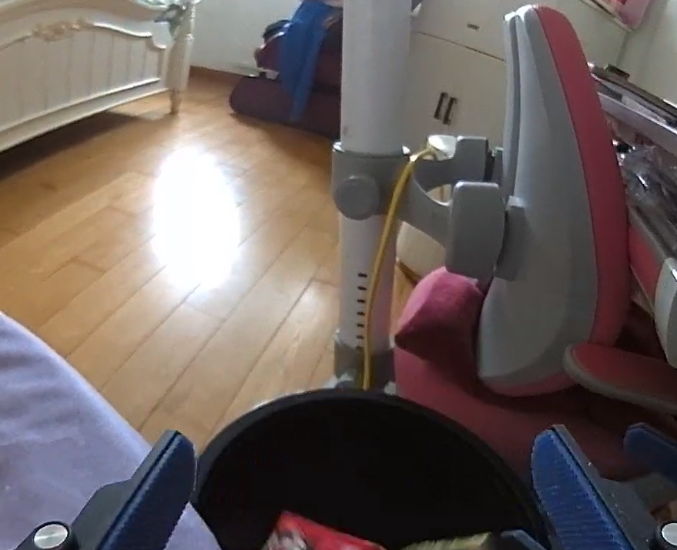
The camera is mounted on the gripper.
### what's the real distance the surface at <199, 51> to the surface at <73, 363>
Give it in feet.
9.6 feet.

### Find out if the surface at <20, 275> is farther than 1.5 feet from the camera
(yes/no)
Yes.

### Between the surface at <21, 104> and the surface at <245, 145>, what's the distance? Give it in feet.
3.4 feet.

